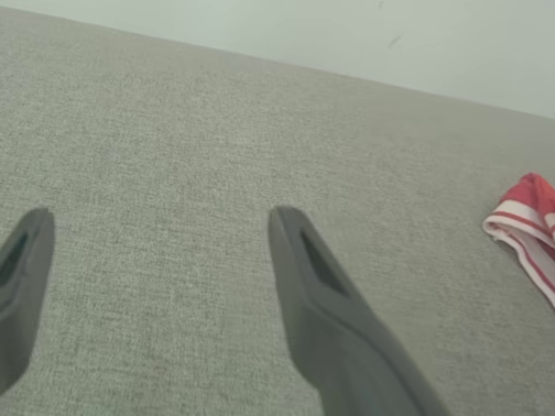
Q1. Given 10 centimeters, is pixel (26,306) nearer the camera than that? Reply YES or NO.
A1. YES

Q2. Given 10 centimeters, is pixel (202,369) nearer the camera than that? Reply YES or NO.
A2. NO

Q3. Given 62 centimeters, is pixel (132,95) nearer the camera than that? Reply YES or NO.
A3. YES

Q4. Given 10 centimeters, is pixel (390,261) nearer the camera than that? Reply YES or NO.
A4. NO

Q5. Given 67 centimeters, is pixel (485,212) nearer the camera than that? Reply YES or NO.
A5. YES

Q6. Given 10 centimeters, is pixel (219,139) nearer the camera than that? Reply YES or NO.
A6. NO

